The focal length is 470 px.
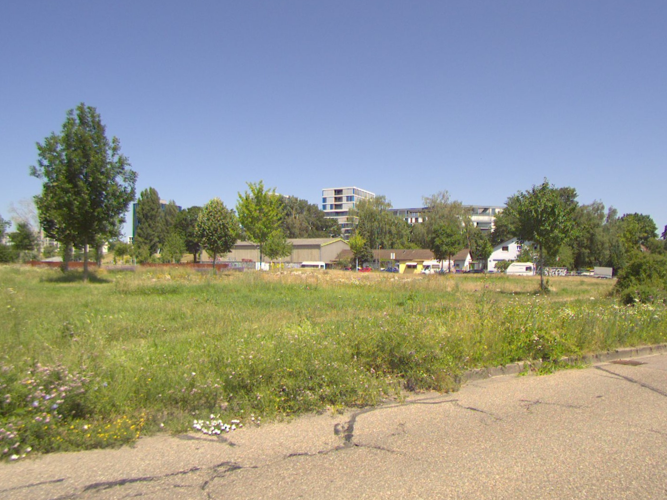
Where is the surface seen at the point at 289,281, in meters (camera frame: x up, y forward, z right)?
(-1.38, 21.24, -2.03)

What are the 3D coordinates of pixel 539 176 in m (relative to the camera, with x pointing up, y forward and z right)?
(3.43, 23.03, 10.04)

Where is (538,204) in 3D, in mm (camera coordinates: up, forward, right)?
(2035, 21949, 9556)

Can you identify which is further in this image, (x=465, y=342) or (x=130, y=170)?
(x=130, y=170)

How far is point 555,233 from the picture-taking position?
21.6 m

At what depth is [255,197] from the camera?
111 ft

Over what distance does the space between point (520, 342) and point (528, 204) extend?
52.9ft

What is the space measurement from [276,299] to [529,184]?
14.4 meters

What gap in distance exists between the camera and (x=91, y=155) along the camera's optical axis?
2386 centimetres

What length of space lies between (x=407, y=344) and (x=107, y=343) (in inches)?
171

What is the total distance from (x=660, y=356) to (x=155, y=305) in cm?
1135

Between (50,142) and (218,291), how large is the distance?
44.5ft

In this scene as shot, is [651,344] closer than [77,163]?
Yes

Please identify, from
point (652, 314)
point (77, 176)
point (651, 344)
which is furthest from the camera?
point (77, 176)

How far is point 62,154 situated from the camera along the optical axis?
2467 cm

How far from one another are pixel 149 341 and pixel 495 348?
523cm

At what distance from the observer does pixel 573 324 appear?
863cm

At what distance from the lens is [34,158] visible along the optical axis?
24.7 metres

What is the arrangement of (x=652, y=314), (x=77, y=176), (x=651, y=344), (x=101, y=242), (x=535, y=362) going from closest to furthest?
1. (x=535, y=362)
2. (x=651, y=344)
3. (x=652, y=314)
4. (x=77, y=176)
5. (x=101, y=242)

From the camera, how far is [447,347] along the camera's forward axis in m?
6.71

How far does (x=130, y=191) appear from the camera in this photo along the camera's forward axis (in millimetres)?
27401

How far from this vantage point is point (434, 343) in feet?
21.6

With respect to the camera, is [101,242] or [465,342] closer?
[465,342]
